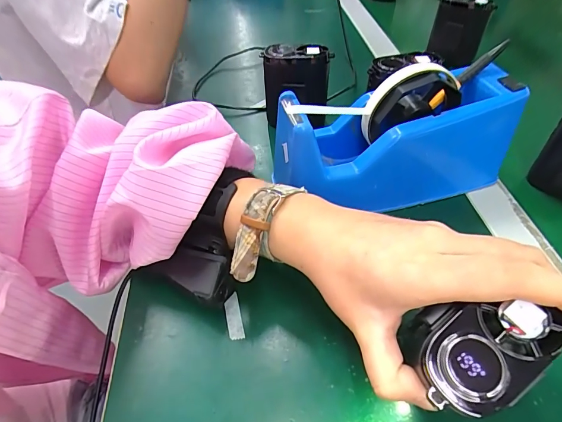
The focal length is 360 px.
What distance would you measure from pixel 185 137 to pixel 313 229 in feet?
0.370

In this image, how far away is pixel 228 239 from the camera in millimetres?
242

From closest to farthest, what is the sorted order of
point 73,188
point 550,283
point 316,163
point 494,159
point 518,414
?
point 550,283 < point 518,414 < point 73,188 < point 316,163 < point 494,159

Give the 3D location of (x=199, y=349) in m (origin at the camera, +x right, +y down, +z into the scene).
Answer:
(-0.055, 0.094, 0.241)

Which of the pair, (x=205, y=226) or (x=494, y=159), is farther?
(x=494, y=159)

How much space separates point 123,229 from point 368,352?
197 millimetres

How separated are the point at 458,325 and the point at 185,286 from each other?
0.162 metres

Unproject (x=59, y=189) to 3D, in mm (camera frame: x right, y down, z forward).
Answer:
(-145, -14, 234)

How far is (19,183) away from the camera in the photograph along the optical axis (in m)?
0.196

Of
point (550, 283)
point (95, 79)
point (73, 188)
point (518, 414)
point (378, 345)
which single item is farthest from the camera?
point (95, 79)

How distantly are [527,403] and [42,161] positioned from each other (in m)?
0.341

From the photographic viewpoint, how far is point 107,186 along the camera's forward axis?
23.8 cm

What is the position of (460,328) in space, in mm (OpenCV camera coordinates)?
(79, 52, 157)

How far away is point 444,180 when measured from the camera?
0.331 meters

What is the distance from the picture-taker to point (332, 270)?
193 mm

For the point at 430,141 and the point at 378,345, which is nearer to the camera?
the point at 378,345

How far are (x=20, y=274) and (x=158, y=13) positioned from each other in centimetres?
31.7

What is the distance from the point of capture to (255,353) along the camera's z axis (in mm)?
239

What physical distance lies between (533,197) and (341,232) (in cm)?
27.5

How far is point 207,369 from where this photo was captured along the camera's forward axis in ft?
0.763

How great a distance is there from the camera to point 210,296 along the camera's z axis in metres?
0.229

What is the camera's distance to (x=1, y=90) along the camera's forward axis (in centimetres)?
24.0

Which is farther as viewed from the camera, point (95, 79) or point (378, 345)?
point (95, 79)
